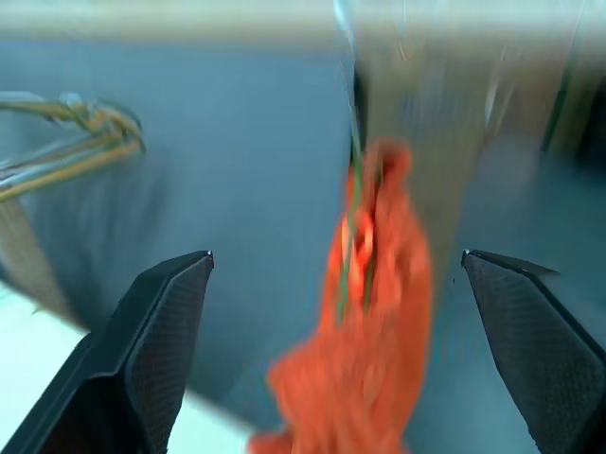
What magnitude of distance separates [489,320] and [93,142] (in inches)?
18.77

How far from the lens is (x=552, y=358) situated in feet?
0.232

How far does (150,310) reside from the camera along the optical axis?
0.225ft

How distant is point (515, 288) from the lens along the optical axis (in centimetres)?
8.4

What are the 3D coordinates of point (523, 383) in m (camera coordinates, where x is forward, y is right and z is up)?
(0.076, 0.046, -0.032)

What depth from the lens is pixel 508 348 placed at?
82mm

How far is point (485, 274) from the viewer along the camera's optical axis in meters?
0.096

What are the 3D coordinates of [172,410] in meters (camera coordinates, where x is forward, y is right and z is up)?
(0.077, -0.026, -0.038)

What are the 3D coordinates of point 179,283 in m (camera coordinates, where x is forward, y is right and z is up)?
(0.081, -0.026, -0.012)

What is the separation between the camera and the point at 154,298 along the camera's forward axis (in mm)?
72

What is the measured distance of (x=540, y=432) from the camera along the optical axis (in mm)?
70

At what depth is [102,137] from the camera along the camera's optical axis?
44.5 centimetres

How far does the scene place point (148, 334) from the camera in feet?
0.214
